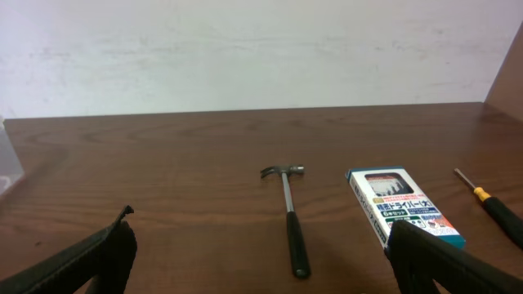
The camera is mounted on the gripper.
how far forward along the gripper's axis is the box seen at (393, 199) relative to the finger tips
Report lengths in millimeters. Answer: 191 mm.
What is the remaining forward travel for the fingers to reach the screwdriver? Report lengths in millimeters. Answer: 167 mm.
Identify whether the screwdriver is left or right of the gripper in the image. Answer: Right.
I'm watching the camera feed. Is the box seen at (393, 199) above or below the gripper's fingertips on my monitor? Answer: Above.
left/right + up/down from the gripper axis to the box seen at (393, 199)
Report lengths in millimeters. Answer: Right by 160 mm, down by 119 mm.
